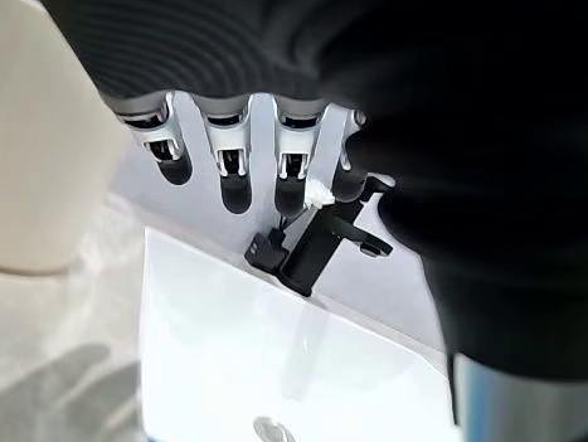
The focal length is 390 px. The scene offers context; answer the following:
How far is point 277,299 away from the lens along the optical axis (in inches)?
19.77

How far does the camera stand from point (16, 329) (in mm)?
172

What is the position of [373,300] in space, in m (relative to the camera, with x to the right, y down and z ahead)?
(0.134, 0.137, 0.675)

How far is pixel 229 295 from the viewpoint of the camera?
1.554 ft

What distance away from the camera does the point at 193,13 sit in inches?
2.57

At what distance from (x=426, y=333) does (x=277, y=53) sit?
29.27 inches

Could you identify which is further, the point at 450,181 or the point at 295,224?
the point at 295,224

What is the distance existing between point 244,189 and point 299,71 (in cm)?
11.8

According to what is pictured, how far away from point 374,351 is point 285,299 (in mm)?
169

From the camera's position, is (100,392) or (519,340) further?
(100,392)

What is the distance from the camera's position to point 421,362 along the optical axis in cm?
59.1

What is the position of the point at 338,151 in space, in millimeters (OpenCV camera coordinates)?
(63, -99, 593)

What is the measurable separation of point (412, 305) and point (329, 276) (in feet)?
0.579

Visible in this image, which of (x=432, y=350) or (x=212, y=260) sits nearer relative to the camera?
(x=212, y=260)

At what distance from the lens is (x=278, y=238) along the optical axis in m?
0.589

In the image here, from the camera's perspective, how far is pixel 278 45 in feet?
0.222

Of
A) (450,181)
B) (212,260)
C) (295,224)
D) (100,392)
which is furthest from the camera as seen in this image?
(295,224)

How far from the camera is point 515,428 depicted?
0.251ft

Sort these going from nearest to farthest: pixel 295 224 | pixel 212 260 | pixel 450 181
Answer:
pixel 450 181, pixel 212 260, pixel 295 224

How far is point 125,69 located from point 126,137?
17.8 centimetres

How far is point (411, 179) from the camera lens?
63 millimetres

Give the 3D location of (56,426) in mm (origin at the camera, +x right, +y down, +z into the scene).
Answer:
(-87, 75, 134)

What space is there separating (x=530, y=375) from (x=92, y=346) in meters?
0.183
